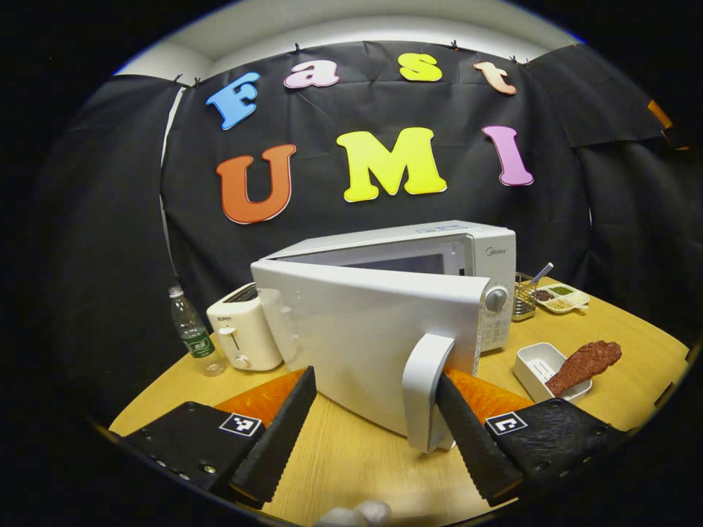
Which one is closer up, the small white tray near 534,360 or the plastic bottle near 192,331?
The small white tray
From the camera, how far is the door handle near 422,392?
Roughly 115mm
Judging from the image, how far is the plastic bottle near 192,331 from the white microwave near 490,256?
Roughly 531mm
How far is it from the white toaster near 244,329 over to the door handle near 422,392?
Roughly 354mm
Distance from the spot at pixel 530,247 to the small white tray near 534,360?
Roughly 605mm
